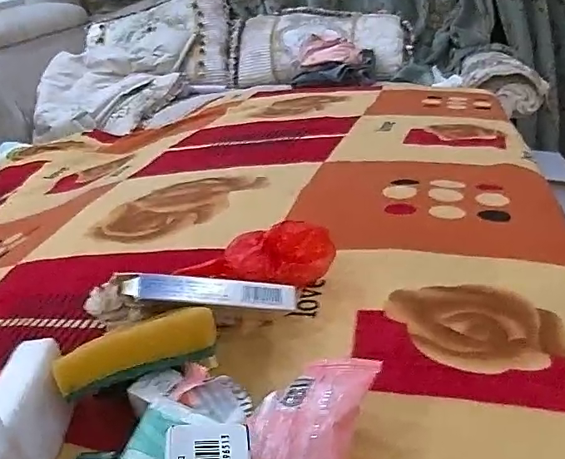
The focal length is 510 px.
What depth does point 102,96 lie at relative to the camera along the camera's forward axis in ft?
5.762

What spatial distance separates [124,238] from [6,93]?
1427 millimetres

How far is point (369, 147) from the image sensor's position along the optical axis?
0.760 m

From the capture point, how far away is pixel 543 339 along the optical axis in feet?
1.106

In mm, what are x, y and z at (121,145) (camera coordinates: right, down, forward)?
(-342, -194, 1083)

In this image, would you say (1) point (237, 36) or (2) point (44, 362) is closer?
(2) point (44, 362)

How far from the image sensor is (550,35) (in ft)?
5.994

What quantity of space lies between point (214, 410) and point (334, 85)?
135.4 cm

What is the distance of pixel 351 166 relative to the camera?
688 mm

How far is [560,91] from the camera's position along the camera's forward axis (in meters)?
1.949

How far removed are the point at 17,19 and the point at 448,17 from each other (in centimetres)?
168.1

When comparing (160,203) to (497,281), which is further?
(160,203)

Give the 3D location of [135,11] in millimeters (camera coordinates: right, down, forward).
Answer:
(-614, -1044, 2161)

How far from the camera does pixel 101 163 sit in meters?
0.985

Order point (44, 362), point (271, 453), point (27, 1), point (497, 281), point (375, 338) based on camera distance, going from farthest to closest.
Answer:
point (27, 1)
point (497, 281)
point (375, 338)
point (44, 362)
point (271, 453)

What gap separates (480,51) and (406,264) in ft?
5.211

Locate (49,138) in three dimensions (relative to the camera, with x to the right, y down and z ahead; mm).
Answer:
(-748, -338, 1575)

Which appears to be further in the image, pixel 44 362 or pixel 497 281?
pixel 497 281

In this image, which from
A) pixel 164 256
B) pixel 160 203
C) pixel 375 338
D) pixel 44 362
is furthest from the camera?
pixel 160 203

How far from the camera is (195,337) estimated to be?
0.285m

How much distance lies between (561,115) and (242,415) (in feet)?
7.307

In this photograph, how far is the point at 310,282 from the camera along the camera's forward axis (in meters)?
0.425
